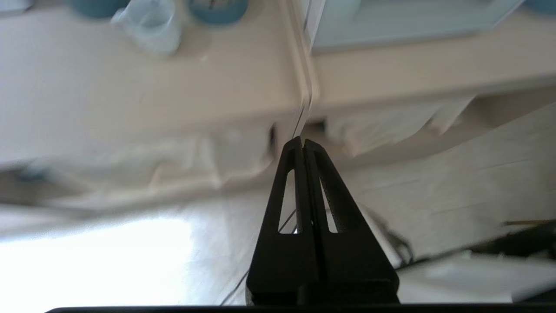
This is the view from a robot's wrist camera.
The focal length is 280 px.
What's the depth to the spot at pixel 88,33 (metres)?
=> Depth: 0.509 m.
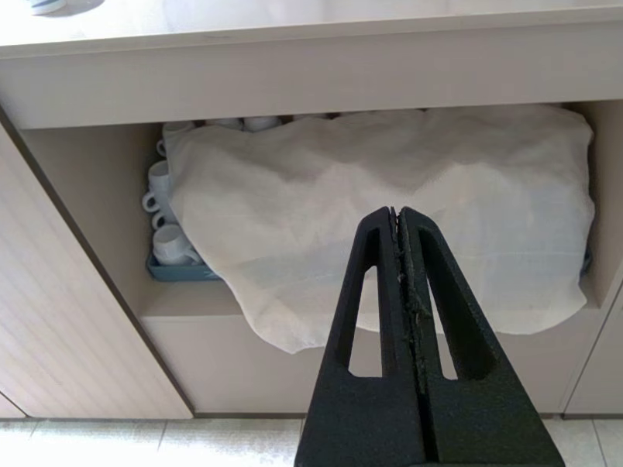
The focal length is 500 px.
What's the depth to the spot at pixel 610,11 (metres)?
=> Depth: 0.477 m.
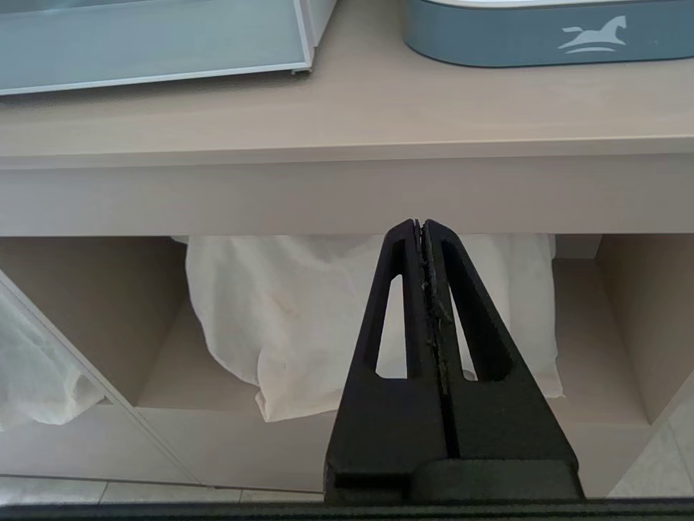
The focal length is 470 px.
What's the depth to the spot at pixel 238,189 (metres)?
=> Depth: 0.419 m.
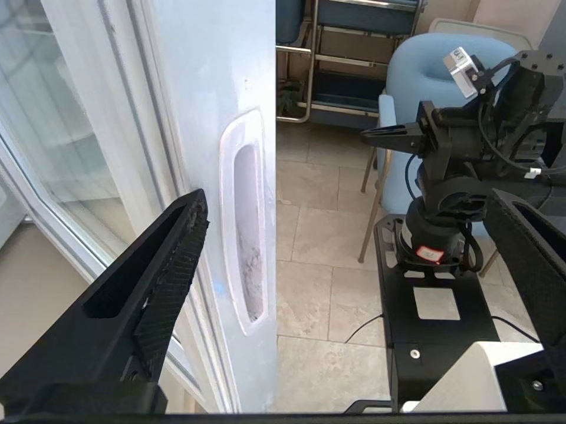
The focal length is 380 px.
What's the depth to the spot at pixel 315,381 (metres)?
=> Depth: 1.257 m.
